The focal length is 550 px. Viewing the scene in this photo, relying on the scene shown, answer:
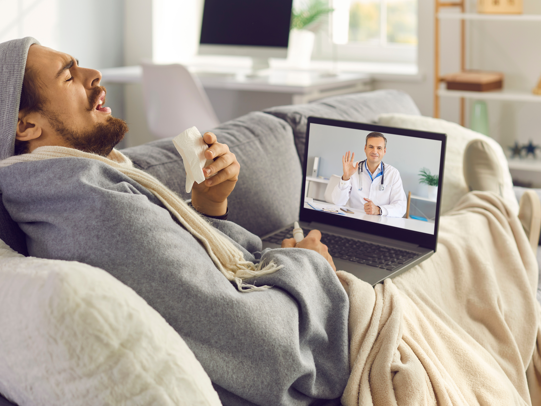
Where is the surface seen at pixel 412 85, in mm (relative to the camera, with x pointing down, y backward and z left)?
(-698, -3304, -842)

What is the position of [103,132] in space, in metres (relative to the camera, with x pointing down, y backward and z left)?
(-0.14, -1.07, 0.33)

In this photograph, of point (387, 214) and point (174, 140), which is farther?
point (387, 214)

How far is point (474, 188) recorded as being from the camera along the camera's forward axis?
5.79 feet

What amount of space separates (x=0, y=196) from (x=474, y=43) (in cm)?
285

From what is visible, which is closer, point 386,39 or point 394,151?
point 394,151

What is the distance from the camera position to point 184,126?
115 inches

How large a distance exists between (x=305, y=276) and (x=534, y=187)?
2492mm

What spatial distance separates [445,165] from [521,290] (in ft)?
1.99

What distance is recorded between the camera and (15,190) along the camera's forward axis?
0.89 metres

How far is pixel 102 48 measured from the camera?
3.86 meters

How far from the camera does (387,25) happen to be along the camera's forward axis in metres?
3.53

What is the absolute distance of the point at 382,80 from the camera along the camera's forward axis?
11.1 ft

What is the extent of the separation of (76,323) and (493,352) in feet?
2.98

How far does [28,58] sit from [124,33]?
10.6 ft

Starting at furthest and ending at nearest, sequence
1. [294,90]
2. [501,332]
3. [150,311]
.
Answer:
1. [294,90]
2. [501,332]
3. [150,311]

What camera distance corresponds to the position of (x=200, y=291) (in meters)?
0.81

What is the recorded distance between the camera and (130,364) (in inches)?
24.0

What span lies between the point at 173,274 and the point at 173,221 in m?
0.15

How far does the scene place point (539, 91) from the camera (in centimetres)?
275

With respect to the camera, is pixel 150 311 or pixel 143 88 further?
pixel 143 88

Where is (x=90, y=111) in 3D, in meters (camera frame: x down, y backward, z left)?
(-0.18, -1.07, 0.35)

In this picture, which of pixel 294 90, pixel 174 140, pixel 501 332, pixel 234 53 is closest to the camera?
pixel 174 140
